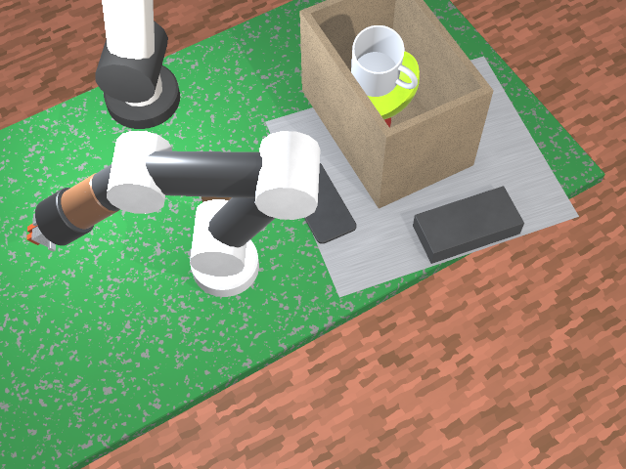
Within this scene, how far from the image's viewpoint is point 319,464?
6.850ft

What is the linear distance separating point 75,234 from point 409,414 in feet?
3.365

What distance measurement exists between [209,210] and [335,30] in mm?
425

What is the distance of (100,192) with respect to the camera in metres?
1.382

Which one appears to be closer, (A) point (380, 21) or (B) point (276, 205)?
(B) point (276, 205)

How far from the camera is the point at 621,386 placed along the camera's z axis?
2.174 meters

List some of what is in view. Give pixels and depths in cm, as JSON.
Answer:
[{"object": "box", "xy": [468, 224], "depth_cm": 155.2}]

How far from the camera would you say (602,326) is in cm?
225.0

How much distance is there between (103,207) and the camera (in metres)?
1.395

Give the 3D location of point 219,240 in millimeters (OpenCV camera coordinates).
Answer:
(-146, 10, 1416)

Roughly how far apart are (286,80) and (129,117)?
31.1 centimetres

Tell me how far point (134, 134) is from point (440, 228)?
54.0 cm

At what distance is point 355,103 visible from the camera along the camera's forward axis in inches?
58.64

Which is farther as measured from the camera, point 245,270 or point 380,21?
point 380,21

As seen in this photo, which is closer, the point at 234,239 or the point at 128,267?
the point at 234,239

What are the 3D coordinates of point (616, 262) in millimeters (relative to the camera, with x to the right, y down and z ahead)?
(786, 72, 2338)

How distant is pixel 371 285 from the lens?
1.541m

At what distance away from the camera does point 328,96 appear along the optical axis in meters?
1.610
